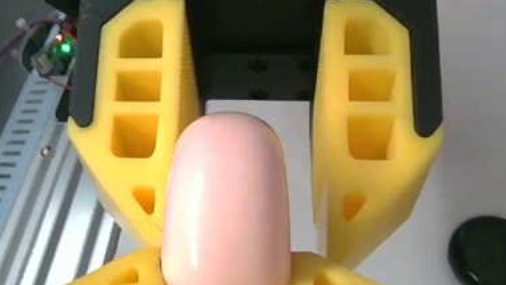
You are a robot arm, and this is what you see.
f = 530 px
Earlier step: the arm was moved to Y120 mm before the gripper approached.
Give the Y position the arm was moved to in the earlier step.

Y120 mm

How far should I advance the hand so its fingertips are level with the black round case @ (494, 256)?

Approx. 0.155 meters.

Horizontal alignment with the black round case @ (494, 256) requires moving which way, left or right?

Right!

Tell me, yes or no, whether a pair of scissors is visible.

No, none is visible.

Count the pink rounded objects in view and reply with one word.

One

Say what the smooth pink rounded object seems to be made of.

It seems to be made of smooth, shiny plastic.

